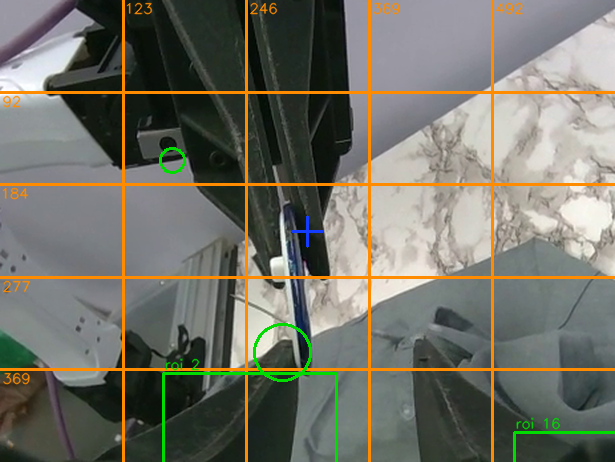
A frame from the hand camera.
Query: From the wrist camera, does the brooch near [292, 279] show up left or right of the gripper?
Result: Left, I think.
